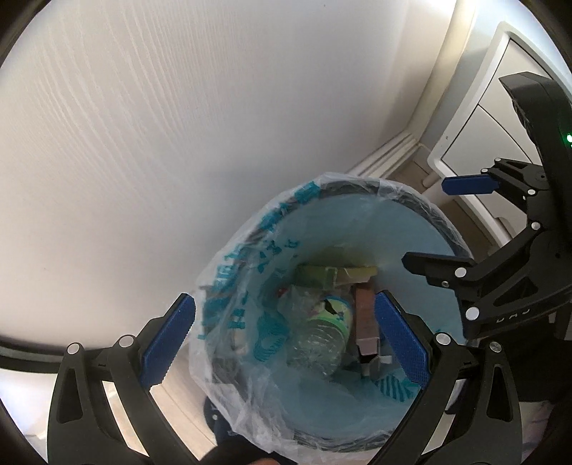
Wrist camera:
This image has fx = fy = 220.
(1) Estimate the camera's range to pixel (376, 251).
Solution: Estimated at 267 mm.
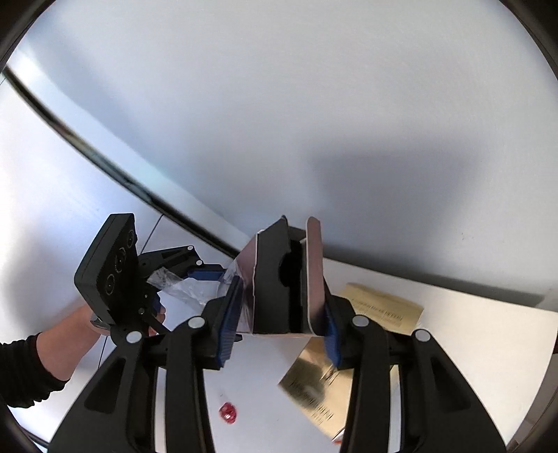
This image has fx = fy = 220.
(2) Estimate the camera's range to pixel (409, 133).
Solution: Estimated at 74 mm.
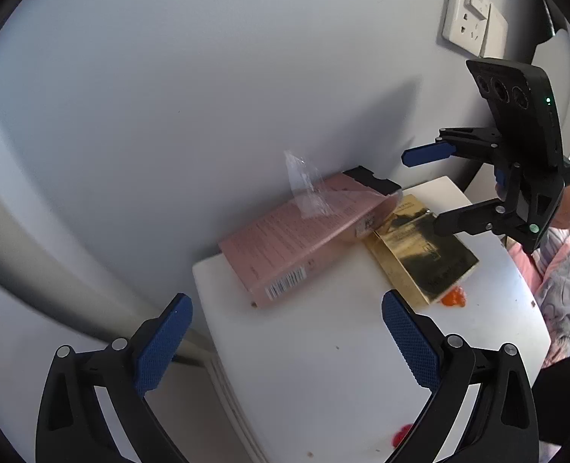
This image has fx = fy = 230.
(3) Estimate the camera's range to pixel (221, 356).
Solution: Estimated at 149 mm.
